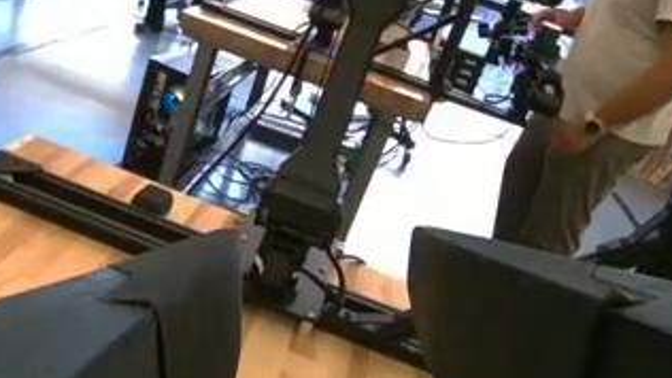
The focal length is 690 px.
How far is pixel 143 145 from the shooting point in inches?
108.04

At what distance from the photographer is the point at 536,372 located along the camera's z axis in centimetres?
7.2

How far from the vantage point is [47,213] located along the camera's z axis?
789mm

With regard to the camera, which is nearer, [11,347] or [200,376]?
[11,347]

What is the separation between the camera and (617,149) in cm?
218.0

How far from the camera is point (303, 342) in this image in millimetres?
761

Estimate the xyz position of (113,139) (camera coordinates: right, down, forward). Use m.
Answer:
(-1.024, -0.229, 3.079)

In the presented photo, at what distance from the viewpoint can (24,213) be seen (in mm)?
784

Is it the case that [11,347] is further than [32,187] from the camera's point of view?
No

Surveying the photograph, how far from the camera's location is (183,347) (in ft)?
0.223

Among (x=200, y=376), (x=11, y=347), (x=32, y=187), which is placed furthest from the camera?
(x=32, y=187)

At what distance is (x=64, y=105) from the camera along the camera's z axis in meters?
3.226

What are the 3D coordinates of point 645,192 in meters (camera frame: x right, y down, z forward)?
(2.175, 0.013, 5.118)

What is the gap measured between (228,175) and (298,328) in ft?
7.167

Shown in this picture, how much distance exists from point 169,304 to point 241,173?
114.74 inches

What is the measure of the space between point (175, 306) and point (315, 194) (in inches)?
26.70

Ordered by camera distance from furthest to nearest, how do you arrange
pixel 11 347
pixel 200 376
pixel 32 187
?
pixel 32 187
pixel 200 376
pixel 11 347

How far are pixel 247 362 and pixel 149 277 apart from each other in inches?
25.57

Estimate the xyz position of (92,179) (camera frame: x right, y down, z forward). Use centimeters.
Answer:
(-32.6, -1.2, 89.5)

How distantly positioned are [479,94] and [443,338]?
86.59 inches

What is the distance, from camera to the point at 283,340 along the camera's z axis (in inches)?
29.64

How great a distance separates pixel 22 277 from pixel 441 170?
3.458 m
